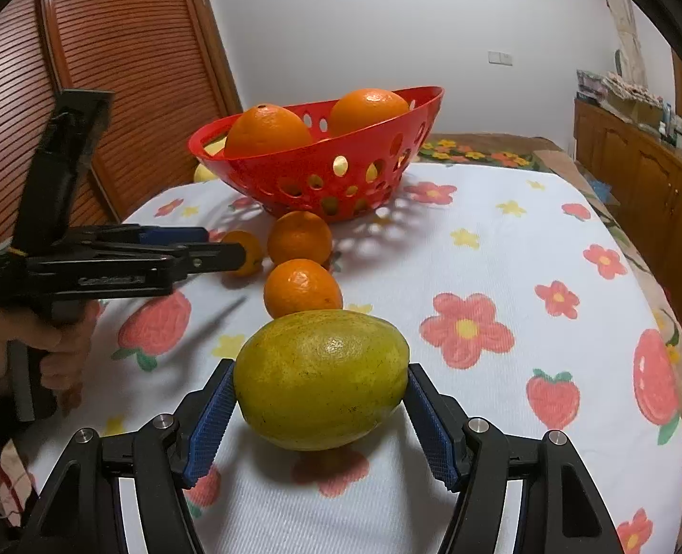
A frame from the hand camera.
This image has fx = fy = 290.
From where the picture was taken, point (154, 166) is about 81.2 cm away.
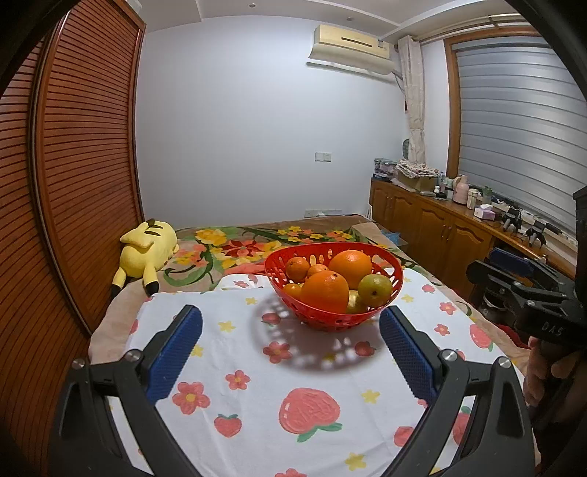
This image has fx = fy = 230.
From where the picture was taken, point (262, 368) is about 29.2 cm away.
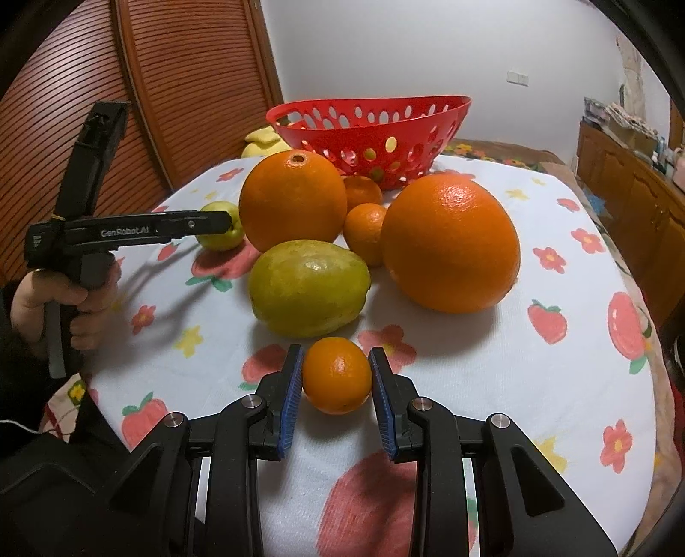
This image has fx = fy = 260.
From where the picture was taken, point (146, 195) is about 69.2 cm away.
